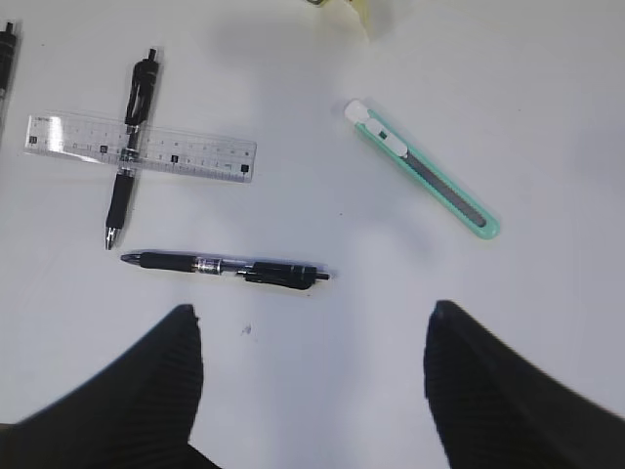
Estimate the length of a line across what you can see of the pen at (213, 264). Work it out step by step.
Actual size: about 14.2 cm
Opposite edges: (128, 253), (324, 280)
Apparent size = sqrt((324 - 128)^2 + (280 - 253)^2) = 198 px
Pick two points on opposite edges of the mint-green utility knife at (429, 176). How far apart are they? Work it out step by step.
Actual size: about 12.9 cm
Opposite edges: (348, 104), (495, 235)
Apparent size = sqrt((495 - 348)^2 + (235 - 104)^2) = 197 px
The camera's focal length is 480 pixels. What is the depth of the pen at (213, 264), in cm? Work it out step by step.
Distance from the camera = focal length * actual size / apparent size = 480 * 14.2 / 198 = 34.4 cm
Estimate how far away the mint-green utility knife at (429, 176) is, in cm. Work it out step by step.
Distance from the camera = focal length * actual size / apparent size = 480 * 12.9 / 197 = 31.4 cm
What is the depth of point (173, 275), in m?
0.340
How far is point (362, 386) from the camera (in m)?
0.318
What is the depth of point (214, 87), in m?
0.347
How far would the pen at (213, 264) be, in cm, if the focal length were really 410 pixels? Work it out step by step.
Distance from the camera = focal length * actual size / apparent size = 410 * 14.2 / 198 = 29.4 cm
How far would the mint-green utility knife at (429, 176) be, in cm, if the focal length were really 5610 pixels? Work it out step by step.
Distance from the camera = focal length * actual size / apparent size = 5610 * 12.9 / 197 = 367.4 cm
